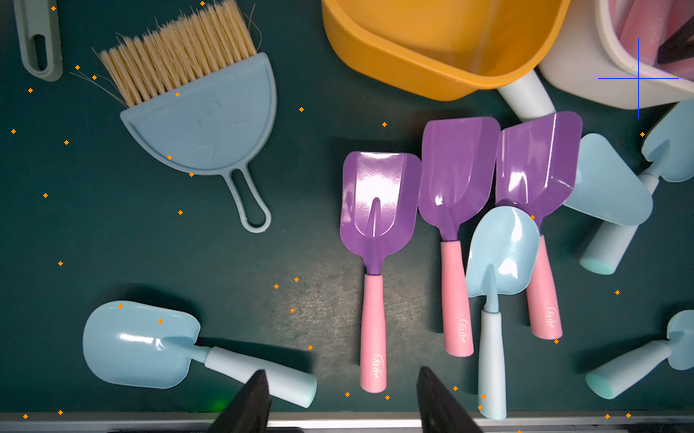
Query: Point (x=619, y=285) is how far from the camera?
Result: 271 millimetres.
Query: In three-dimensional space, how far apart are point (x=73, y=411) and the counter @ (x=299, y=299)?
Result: 240 millimetres.
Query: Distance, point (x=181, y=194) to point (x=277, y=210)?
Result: 79 millimetres.
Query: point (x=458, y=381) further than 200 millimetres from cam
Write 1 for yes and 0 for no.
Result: 1
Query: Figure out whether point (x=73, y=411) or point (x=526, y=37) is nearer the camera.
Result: Point (x=526, y=37).
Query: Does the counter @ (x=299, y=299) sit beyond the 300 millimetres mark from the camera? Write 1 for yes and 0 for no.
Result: 0
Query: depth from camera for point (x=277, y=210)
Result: 217 millimetres.
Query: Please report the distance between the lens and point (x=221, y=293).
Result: 225 millimetres.
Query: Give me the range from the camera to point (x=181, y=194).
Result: 206 millimetres.
